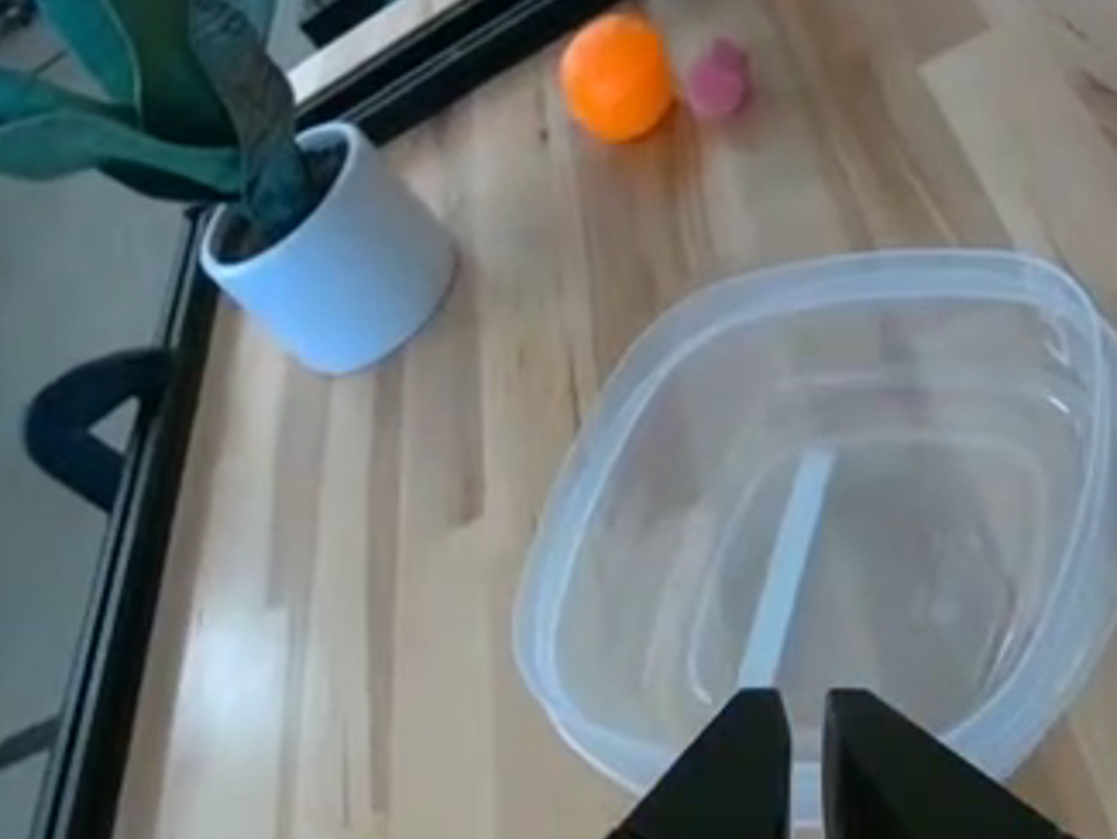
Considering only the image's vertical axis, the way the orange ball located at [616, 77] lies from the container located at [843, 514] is up.
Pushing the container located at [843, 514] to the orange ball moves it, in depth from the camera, farther
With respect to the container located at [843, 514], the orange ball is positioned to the left in the frame.
